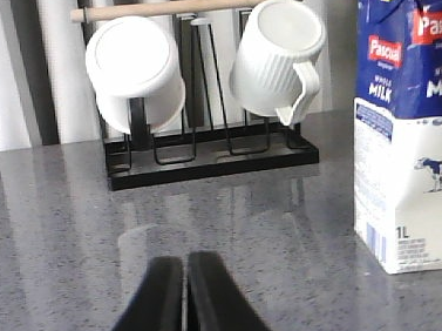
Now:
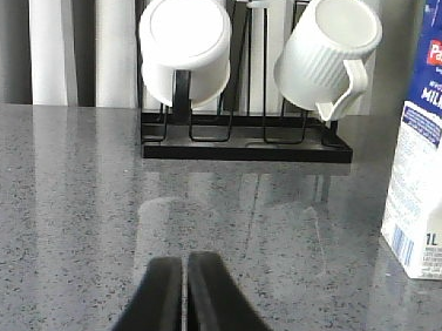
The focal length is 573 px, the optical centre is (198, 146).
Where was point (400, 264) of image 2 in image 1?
[377, 261]
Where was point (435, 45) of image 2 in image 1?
[374, 40]
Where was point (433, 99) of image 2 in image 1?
[380, 93]
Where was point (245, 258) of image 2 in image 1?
hidden
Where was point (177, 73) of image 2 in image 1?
[130, 101]
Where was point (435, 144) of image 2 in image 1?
[389, 138]
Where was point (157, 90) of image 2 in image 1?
[115, 121]
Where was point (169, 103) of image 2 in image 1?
[128, 132]
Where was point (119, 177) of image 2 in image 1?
[89, 216]
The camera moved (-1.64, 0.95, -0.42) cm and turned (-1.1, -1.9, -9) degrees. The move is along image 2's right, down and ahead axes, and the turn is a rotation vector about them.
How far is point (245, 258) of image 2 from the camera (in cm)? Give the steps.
Same point in image 1: hidden, so can't triangulate
Depth by eye: about 40.5 cm
